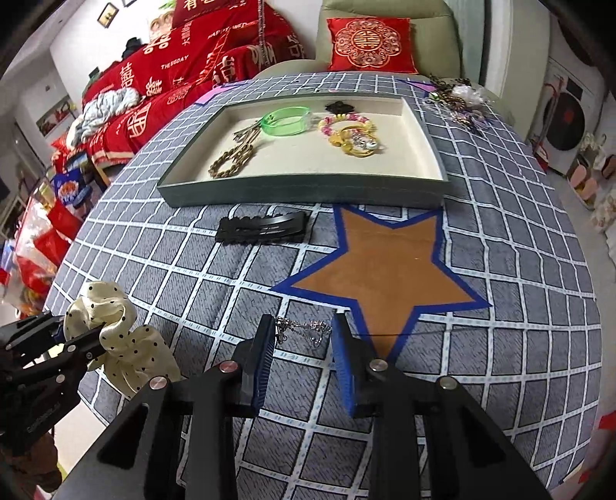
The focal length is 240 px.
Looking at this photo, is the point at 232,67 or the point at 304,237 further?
the point at 232,67

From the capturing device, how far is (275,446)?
4.62 inches

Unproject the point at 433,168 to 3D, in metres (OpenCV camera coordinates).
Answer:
(0.128, -0.092, 0.190)

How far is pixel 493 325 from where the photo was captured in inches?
5.10

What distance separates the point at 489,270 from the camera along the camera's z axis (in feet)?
0.501

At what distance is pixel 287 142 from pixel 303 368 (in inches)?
10.03

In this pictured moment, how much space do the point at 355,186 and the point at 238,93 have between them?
0.477m

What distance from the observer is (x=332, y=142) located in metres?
0.249

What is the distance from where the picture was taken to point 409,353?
5.35 inches

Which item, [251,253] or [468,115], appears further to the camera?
[468,115]

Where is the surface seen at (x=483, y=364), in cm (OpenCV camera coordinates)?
(12.8, 7.1, 11.8)

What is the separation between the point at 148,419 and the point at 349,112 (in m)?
0.389

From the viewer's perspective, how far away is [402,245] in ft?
0.580

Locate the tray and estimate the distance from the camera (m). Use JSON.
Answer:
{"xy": [308, 190], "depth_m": 0.198}

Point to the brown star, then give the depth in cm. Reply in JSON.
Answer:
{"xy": [385, 269], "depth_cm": 16.8}

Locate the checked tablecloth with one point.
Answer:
[520,250]

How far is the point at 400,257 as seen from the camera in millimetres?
172

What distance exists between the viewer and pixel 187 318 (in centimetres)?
17.0

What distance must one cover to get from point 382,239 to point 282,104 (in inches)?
10.93

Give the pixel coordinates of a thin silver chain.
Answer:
(304, 331)

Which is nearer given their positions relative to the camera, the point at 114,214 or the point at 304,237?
the point at 304,237
